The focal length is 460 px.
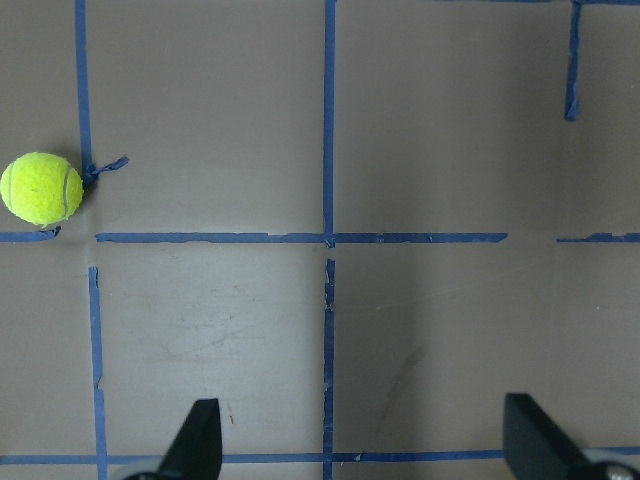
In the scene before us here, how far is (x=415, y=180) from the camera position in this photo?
472 millimetres

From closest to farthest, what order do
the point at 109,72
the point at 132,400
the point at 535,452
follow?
the point at 535,452 → the point at 109,72 → the point at 132,400

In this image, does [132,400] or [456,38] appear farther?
[132,400]

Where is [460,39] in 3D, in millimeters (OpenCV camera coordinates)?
(136, -200, 457)

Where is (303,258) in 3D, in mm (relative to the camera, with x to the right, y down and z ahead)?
(-20, 17, 477)

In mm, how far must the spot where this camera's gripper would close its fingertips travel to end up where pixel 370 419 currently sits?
367

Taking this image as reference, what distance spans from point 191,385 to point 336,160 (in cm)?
28.0

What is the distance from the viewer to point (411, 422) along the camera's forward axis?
502 mm

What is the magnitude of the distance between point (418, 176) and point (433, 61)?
0.372 ft

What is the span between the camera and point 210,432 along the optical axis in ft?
0.44

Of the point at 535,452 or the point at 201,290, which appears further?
the point at 201,290

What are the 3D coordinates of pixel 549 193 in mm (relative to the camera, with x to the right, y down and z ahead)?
(234, -50, 478)

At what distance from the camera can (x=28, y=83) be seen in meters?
0.45

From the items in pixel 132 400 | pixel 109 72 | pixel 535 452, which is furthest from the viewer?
pixel 132 400

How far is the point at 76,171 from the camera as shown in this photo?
43.9cm

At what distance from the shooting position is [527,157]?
473 mm

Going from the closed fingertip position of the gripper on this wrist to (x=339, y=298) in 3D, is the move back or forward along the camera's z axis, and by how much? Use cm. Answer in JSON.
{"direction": "forward", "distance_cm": 32.3}

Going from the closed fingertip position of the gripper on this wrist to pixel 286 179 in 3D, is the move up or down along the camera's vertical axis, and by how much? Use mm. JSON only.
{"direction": "up", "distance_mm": 120}

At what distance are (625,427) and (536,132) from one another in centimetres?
34.1

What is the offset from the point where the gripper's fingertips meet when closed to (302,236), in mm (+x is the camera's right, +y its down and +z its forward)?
(-33, -63, 314)

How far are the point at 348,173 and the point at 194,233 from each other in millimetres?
167

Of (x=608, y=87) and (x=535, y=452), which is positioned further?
(x=608, y=87)

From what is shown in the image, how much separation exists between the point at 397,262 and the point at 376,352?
0.10m

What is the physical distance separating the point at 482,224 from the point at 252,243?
0.780 ft

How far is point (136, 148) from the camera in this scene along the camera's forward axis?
45.9 cm

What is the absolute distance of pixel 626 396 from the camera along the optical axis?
0.51 m

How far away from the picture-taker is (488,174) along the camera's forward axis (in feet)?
1.55
